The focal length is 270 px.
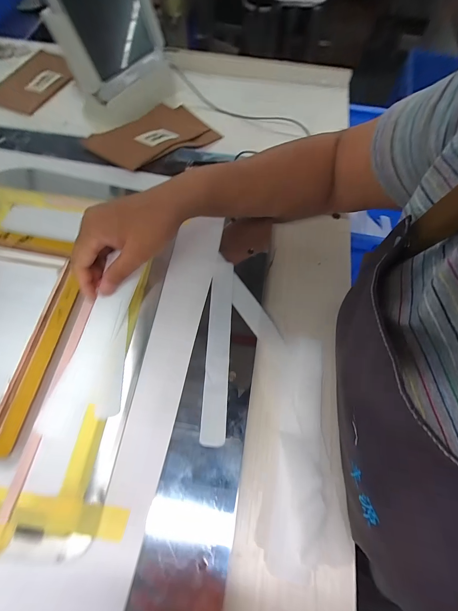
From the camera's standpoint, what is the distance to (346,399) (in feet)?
0.708

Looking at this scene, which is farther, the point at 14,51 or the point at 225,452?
the point at 14,51

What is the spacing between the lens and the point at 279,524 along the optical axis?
246 millimetres

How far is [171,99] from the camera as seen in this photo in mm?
490

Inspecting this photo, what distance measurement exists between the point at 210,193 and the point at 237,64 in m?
0.427

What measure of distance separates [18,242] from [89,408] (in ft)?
0.706

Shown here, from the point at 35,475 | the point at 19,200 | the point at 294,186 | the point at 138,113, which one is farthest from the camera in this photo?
the point at 138,113

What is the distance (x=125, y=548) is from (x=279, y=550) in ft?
0.444

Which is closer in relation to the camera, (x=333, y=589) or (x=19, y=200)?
(x=333, y=589)

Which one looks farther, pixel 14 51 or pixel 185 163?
pixel 14 51

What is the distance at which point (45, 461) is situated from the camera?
25.4cm

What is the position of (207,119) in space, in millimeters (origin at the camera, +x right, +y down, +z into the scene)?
(-39, -333, 504)

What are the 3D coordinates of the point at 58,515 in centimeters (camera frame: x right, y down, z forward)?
(-15.0, 18.5, 23.5)

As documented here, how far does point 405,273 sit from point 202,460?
0.237 meters

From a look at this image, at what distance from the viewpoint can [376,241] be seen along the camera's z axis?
44.9 cm

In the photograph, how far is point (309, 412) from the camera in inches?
11.11

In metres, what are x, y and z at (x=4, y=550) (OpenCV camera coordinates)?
(-0.188, 0.206, 0.224)

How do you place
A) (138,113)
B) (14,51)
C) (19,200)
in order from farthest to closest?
(14,51) → (138,113) → (19,200)

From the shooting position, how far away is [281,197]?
338mm

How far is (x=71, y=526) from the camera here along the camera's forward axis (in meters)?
0.230

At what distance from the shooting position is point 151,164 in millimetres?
406

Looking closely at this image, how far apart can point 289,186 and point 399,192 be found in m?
0.117

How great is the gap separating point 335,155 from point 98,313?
328 mm
